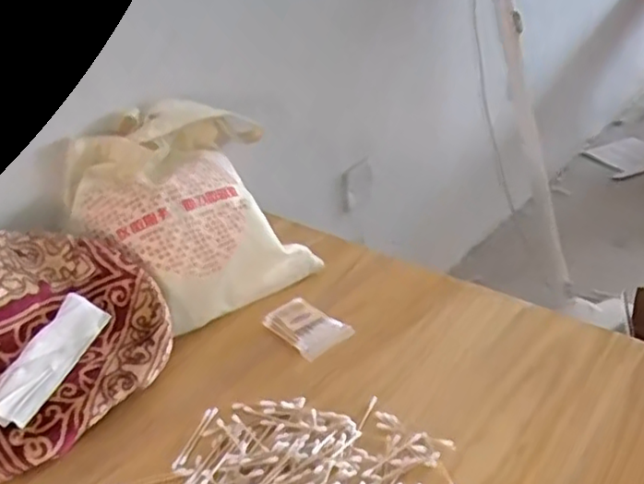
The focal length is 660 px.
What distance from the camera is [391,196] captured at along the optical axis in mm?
1685

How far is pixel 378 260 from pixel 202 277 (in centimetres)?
22.4

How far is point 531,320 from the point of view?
2.353 feet

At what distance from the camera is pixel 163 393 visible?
0.69 meters

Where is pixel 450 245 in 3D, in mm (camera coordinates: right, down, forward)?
(335, 8, 1721)

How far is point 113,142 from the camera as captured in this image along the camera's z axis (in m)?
0.79

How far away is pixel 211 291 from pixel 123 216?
0.432 ft

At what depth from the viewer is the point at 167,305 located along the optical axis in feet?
2.37

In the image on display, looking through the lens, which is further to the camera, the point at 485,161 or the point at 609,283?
the point at 609,283

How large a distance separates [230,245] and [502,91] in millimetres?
800

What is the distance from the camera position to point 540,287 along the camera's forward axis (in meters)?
1.65

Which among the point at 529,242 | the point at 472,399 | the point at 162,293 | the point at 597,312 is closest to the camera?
the point at 472,399

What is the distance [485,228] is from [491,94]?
1.306 feet

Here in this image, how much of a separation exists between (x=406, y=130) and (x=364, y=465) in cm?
107.8

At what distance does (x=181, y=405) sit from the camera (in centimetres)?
67.5

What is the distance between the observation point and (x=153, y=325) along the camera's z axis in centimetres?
70.5

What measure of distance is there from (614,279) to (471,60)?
0.86 meters

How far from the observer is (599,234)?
178.8 centimetres

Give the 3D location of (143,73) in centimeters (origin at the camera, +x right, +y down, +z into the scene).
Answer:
(-45.2, -42.6, 167.4)

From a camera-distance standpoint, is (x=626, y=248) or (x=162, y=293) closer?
(x=162, y=293)

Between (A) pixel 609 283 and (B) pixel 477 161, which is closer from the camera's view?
(B) pixel 477 161

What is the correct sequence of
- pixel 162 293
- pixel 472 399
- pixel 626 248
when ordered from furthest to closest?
pixel 626 248 → pixel 162 293 → pixel 472 399

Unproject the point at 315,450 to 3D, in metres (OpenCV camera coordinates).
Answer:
(-0.006, 0.183, 0.581)
